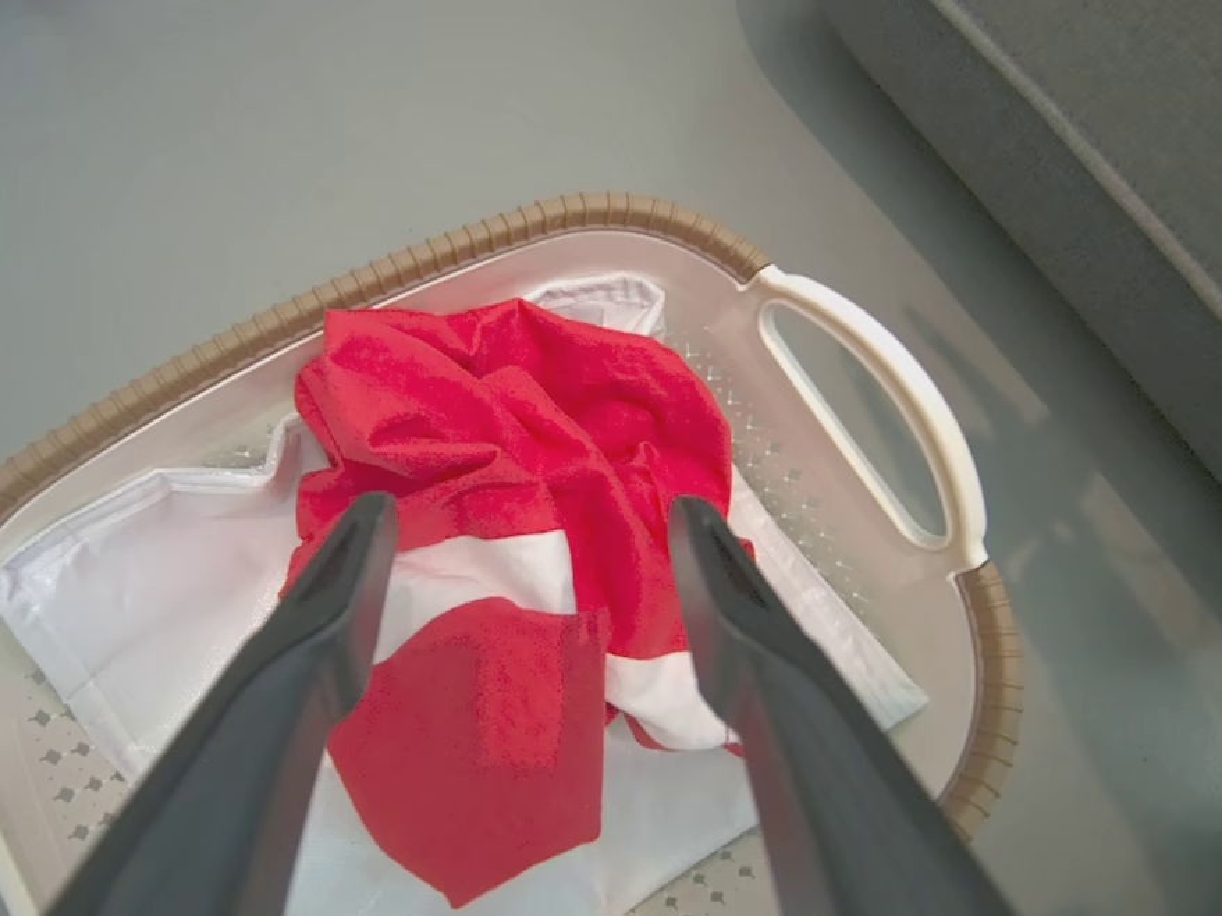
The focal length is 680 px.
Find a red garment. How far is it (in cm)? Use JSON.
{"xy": [533, 422], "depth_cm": 21.5}
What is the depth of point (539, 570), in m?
0.195
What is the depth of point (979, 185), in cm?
37.2
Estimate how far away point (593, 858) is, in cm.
24.1
